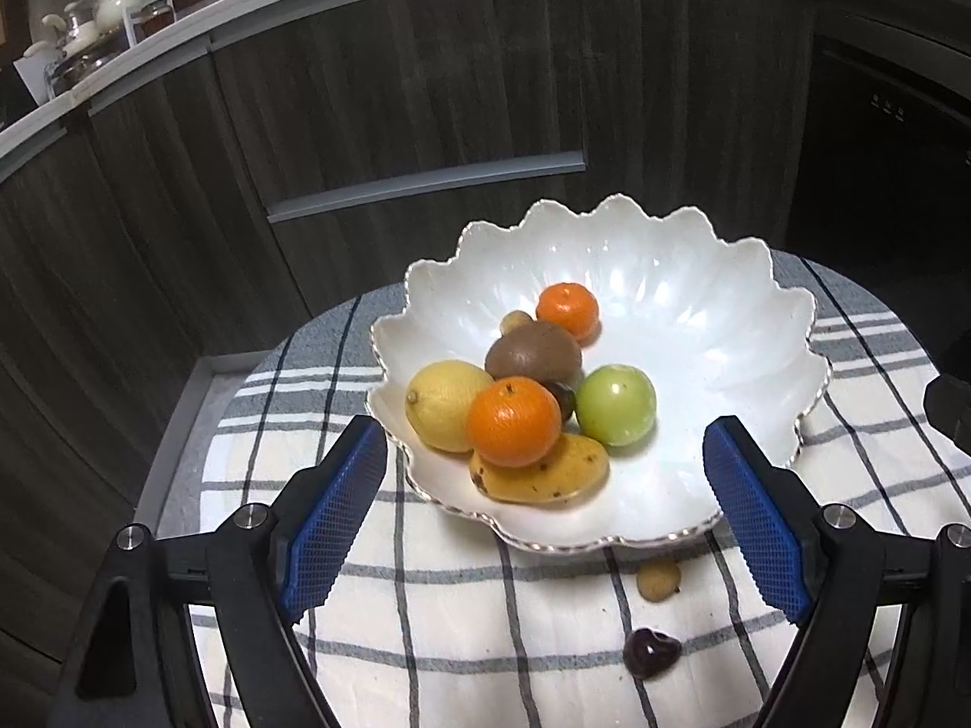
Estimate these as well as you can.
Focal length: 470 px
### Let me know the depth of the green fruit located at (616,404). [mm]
259

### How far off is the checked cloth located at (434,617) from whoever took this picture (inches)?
8.2

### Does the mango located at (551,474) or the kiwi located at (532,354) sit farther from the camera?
kiwi

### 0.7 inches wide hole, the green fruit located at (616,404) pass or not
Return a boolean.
false

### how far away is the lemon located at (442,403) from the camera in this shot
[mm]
244

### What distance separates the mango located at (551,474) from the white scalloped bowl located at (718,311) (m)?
0.187

